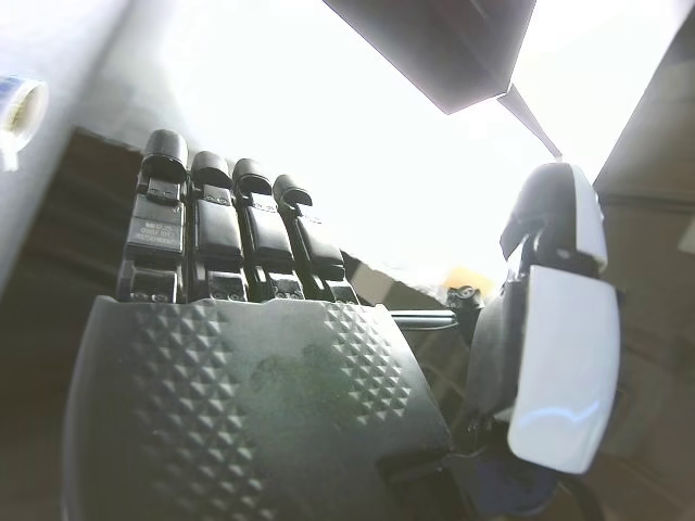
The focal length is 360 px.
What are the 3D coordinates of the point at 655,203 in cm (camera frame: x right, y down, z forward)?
(140.5, -39.4, 167.1)

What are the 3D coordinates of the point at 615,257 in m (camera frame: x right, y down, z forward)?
(1.257, -0.141, 1.747)

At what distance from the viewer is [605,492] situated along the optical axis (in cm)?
178.7

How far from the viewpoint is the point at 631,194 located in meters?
1.734

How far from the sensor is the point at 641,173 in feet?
5.644

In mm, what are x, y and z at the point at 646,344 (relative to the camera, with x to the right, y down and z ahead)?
(1323, 267, 1626)

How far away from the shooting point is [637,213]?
5.606 ft

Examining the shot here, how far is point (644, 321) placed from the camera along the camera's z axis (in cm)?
163.9

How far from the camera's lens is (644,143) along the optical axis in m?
1.732

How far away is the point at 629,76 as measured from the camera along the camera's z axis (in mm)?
713

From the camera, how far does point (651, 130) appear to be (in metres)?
1.722

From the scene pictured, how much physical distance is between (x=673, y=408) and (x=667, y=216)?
2.985 ft

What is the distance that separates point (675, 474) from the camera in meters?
1.647
